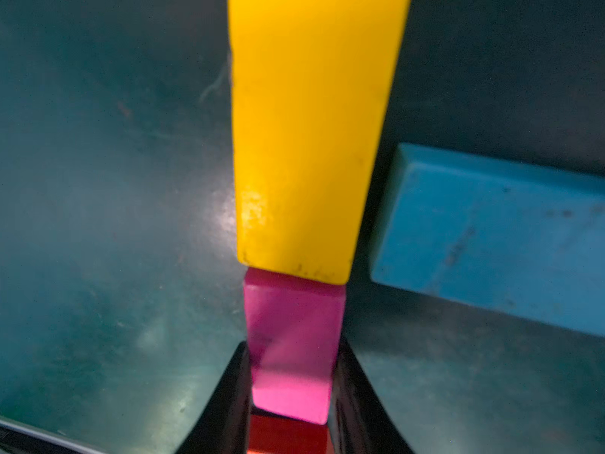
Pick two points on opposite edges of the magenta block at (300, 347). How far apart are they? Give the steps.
True span ≈ 2.8 cm
Edge pixels: (247, 340), (336, 353)
Span in the image = sqrt((336 - 247)^2 + (353 - 340)^2) = 90 px
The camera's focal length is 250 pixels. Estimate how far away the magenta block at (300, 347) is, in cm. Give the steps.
Depth = focal length * true span / span in the image = 250 * 2.8 / 90 = 7.8 cm
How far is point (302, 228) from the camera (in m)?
0.06
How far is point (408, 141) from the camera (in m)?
0.06
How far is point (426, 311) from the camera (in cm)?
8.3
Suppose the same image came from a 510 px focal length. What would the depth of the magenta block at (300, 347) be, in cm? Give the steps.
Depth = focal length * true span / span in the image = 510 * 2.8 / 90 = 15.9 cm
